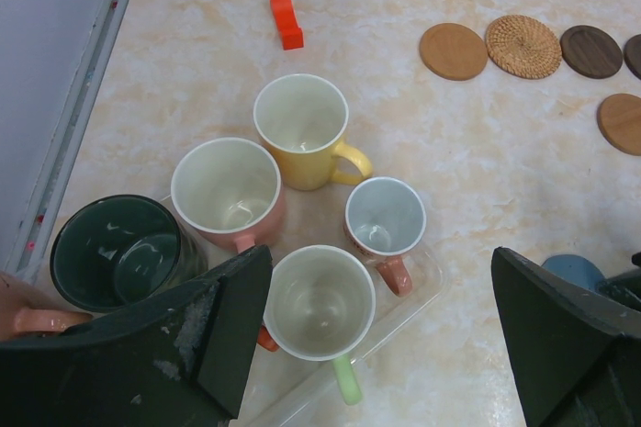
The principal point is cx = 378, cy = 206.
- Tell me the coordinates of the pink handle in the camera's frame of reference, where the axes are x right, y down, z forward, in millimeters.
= (16, 58, 331)
